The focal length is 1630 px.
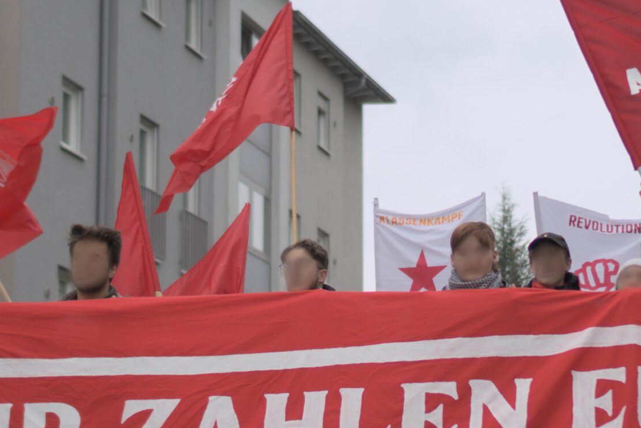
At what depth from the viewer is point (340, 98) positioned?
41497 millimetres

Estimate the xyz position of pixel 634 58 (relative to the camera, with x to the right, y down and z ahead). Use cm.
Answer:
(155, -76, 803)

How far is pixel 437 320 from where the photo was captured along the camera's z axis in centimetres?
693

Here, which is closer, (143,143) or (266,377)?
(266,377)

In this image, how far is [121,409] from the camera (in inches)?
275

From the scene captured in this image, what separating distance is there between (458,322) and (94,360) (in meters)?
1.58

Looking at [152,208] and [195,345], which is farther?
[152,208]

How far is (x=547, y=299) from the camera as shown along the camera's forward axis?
686 centimetres

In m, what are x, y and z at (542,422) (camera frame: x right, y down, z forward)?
(0.91, 0.86, 6.67)

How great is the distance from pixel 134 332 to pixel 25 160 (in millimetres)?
2475

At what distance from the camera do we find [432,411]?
22.2 feet

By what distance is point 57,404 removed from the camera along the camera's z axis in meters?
7.00

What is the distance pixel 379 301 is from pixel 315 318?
0.29 meters

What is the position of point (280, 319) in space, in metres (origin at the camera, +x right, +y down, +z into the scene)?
(-0.17, 0.46, 7.04)

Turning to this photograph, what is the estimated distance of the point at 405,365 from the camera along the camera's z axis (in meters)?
6.87

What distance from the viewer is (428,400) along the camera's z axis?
22.3 feet

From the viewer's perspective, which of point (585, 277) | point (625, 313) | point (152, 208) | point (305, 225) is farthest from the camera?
point (305, 225)

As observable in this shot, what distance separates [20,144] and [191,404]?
288 cm

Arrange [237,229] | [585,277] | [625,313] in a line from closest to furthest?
1. [625,313]
2. [237,229]
3. [585,277]

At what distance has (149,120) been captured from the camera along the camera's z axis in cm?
3007

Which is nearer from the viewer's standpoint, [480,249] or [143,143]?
[480,249]

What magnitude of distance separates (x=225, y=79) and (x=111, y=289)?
25913 mm

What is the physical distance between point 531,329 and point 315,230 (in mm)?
32238
